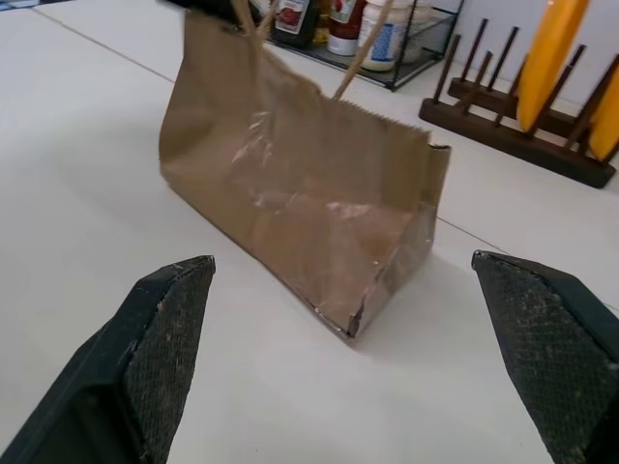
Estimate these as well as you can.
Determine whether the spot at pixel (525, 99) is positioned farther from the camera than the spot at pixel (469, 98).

no

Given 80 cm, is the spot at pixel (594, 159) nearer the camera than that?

yes

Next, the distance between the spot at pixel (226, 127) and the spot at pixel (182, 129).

3.6 cm

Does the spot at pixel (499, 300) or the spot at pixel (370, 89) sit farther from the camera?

the spot at pixel (370, 89)

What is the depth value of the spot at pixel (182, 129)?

27.1 cm

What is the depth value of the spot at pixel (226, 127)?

25.9 cm

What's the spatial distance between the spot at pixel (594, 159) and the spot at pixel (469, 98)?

15.1 cm

